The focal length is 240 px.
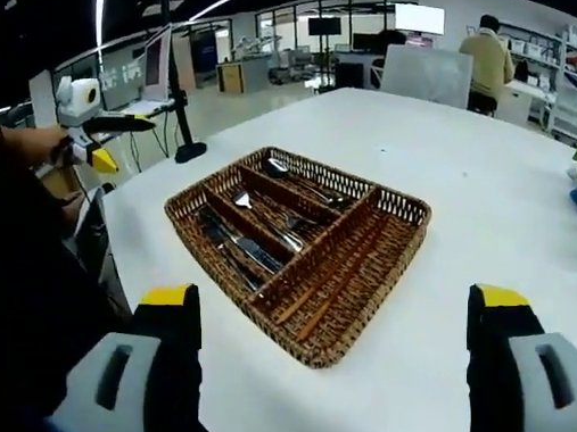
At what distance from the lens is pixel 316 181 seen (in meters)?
0.43

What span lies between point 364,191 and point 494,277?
0.24m

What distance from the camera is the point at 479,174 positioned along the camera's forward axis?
39.9cm

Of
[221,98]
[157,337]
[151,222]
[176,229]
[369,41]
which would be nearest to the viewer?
[157,337]

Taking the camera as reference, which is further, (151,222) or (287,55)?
(287,55)

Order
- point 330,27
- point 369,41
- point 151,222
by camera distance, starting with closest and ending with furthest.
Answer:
point 151,222
point 330,27
point 369,41

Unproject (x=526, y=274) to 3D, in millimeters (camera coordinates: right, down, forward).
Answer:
(322, 99, 204)

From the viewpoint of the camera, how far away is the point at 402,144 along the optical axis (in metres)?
0.54

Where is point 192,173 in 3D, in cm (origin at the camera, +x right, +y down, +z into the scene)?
(-24.0, -9.9, 56.0)

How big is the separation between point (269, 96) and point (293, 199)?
4453 millimetres

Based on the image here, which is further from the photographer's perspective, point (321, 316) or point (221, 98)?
point (221, 98)

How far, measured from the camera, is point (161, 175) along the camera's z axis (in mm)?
581

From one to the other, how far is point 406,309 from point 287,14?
699.2 cm

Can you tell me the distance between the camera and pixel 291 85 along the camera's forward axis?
15.452ft

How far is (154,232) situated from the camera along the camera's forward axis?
0.41 metres

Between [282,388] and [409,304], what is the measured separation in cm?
16.7

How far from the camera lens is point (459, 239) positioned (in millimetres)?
290

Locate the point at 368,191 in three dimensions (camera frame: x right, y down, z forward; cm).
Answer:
(11.5, -3.5, 33.3)

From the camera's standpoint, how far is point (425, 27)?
6.072 feet

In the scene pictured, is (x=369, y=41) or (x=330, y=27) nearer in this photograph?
(x=330, y=27)

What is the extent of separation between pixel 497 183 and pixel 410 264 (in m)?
0.32

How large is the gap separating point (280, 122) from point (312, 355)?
0.73 metres

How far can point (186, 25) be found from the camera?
445.8 centimetres
